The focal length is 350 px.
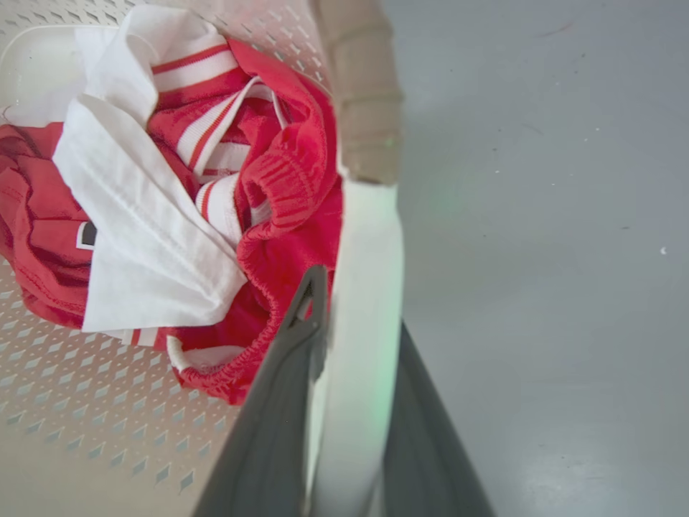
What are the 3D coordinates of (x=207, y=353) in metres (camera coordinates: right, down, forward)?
(-0.074, 0.051, 0.189)

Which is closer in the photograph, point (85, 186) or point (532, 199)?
point (85, 186)

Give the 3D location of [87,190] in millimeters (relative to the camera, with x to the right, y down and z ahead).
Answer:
(-122, -32, 163)

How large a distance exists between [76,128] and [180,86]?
56mm

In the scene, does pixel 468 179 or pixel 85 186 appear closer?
pixel 85 186

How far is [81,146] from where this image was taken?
0.523 feet

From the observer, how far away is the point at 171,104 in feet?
0.620

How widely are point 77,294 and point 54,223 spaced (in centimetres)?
4.3

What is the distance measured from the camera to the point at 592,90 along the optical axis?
0.703 feet

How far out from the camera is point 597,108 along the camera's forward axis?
216 millimetres

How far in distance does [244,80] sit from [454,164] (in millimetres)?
139

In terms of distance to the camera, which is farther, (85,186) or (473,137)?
(473,137)

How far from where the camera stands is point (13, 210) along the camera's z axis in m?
0.205

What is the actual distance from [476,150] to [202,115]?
0.549ft

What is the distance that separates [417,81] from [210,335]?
198 mm

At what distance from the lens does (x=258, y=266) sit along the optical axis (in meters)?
0.168

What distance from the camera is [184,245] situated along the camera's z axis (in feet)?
0.557

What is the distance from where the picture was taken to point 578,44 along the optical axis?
209 mm

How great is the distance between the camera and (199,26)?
18.4cm

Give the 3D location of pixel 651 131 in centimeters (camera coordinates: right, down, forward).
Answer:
(18.6, -7.7, 21.4)

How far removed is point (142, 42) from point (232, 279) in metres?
0.132
